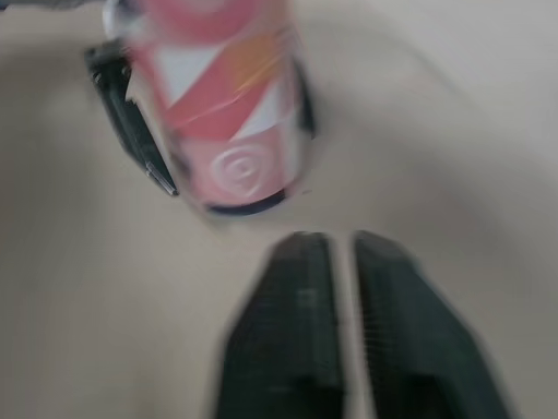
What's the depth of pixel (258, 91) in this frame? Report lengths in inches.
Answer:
About 5.5 inches
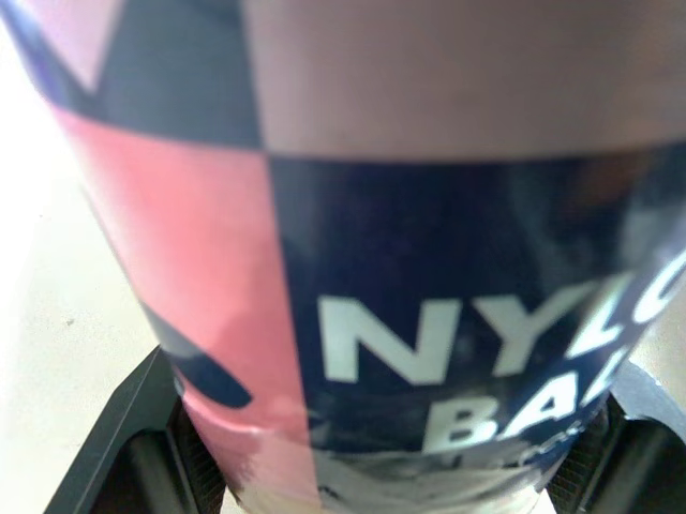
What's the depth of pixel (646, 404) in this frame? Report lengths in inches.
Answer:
About 2.4 inches
